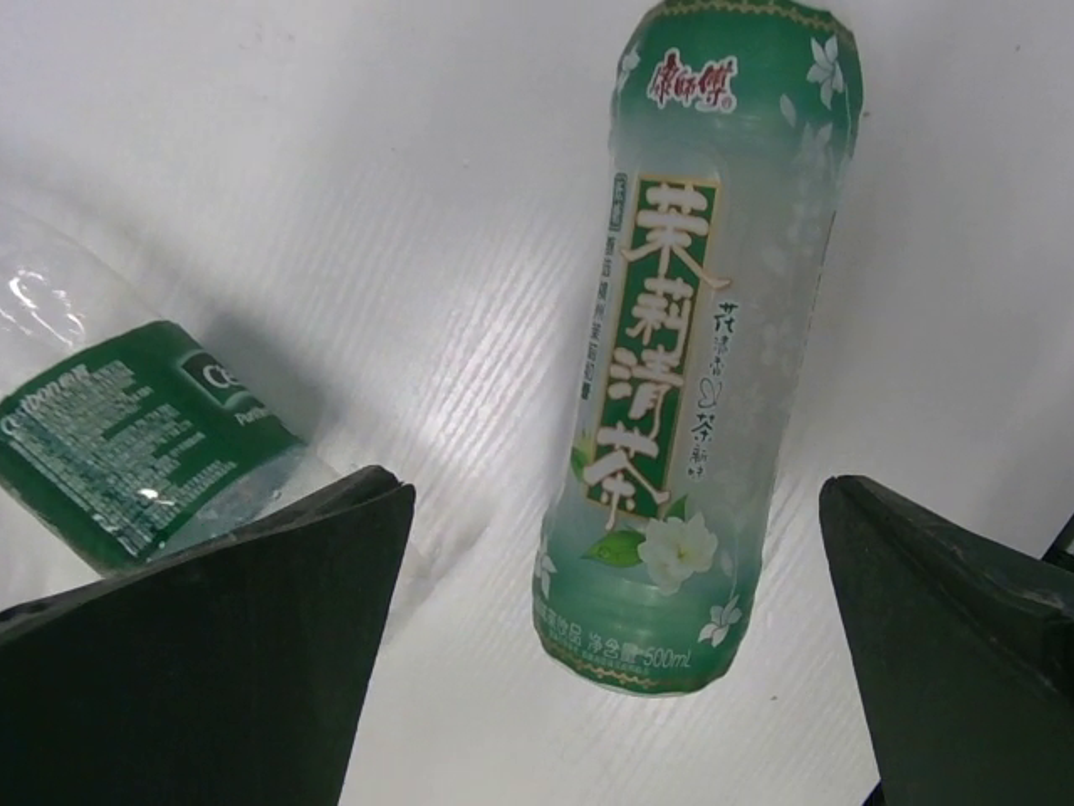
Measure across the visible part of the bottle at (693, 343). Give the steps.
Physical size ≈ 5.4 cm
Endpoints: (592, 325), (800, 363)
Size in the image = √((800 - 592)² + (363 - 325)²) = 211 px
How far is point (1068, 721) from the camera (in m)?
0.07
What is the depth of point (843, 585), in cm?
13.9
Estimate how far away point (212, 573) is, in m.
0.09
